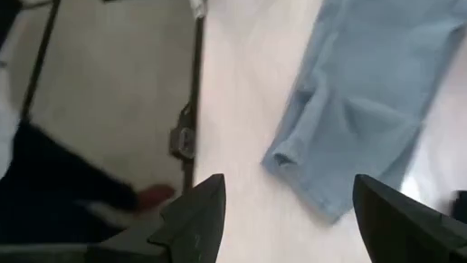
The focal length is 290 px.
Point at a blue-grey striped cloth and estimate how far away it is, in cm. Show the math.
Position in the image: (394, 17)
Edge pixels: (305, 52), (428, 105)
Size in the image = √((428 − 305)² + (105 − 52)²) = 134 px
Real size ≈ 23.2 cm
Depth = focal length × real size ÷ size in the image = 290 × 23.2 ÷ 134 = 50.2 cm
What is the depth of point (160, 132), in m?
1.546
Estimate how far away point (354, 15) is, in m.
0.551
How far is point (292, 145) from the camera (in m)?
0.493
